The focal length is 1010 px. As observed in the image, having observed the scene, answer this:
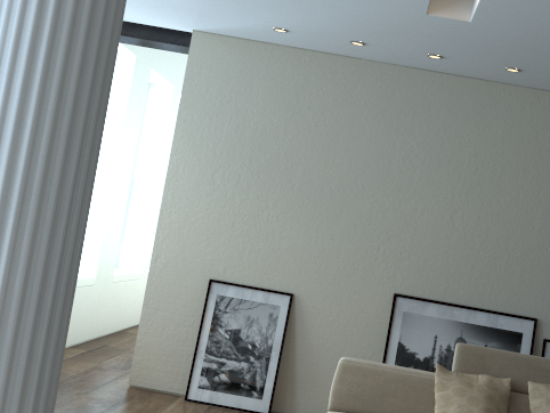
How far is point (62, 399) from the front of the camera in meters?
7.44

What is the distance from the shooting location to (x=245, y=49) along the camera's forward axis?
27.7 feet

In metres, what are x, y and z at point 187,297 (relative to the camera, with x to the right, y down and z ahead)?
(-0.71, 0.75, 8.41)

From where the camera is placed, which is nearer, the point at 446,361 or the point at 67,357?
the point at 446,361

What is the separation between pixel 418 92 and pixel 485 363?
2566 millimetres

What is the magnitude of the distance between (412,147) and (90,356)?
3714mm

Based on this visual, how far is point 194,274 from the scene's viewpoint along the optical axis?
27.6 ft

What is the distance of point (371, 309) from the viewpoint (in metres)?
8.25

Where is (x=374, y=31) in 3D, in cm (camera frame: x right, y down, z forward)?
(71, -125, 720)

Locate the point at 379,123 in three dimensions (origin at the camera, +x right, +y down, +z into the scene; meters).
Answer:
(0.86, -0.68, 8.30)

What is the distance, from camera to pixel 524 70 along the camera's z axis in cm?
755

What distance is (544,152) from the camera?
8163 millimetres

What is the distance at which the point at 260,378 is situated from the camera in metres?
8.18

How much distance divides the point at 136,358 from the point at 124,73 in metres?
3.47

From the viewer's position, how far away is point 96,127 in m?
1.34

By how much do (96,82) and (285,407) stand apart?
7.20m

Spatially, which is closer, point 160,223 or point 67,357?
point 160,223

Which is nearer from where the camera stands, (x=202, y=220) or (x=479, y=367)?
(x=479, y=367)

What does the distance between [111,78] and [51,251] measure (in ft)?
0.81

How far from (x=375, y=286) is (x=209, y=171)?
1672mm

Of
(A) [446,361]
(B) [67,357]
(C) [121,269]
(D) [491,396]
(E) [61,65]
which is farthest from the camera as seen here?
(C) [121,269]

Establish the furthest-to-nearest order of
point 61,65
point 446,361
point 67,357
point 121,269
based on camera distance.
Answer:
1. point 121,269
2. point 67,357
3. point 446,361
4. point 61,65

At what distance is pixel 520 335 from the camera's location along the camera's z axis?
8.08m
